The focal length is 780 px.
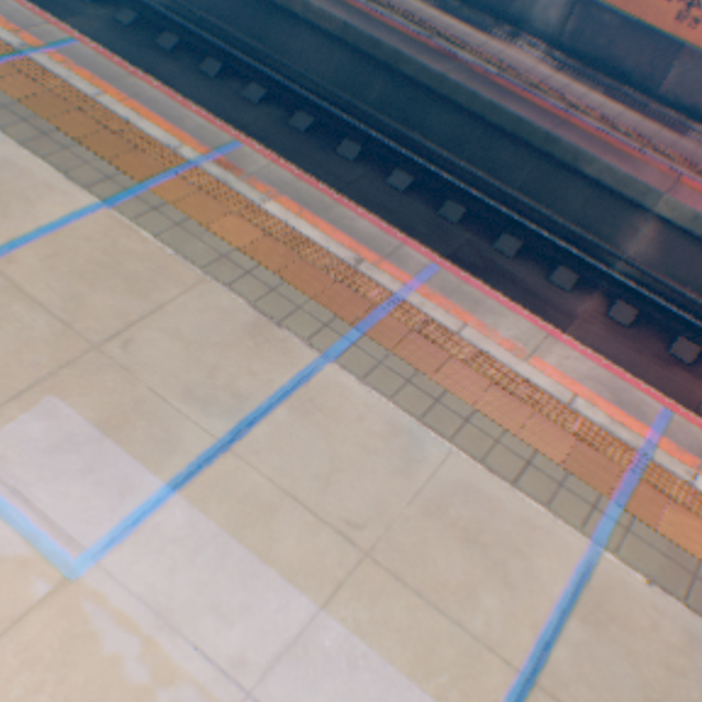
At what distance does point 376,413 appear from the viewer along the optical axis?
730 centimetres

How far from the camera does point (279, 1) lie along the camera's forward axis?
1423 cm

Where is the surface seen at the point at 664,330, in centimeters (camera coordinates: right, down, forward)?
(461, -28, 1186)

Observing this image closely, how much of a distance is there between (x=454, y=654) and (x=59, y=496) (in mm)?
3210

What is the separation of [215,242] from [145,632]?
4516 mm

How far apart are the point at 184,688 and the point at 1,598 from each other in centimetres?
139

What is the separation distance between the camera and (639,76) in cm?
1426

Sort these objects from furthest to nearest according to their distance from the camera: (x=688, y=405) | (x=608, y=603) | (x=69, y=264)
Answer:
(x=688, y=405)
(x=69, y=264)
(x=608, y=603)

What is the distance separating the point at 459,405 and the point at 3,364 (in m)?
4.23

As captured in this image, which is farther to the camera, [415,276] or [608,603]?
[415,276]

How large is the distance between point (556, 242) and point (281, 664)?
8556mm

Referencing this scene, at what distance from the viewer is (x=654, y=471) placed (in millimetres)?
7778

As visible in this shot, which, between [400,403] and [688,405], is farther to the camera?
[688,405]

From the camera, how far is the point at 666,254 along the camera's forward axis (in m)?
12.5

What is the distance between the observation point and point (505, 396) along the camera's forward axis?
7994mm

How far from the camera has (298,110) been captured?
13.6 m

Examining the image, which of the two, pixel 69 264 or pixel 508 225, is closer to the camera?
pixel 69 264

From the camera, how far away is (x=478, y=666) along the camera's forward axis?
576cm

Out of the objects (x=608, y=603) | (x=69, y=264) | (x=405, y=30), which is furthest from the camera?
(x=405, y=30)

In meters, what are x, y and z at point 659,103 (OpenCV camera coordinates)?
(5.39, -4.32, 14.30)

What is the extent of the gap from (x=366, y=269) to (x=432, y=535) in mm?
3462

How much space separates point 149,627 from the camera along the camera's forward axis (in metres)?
5.26

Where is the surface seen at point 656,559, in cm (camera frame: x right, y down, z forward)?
(270, 187, 701)
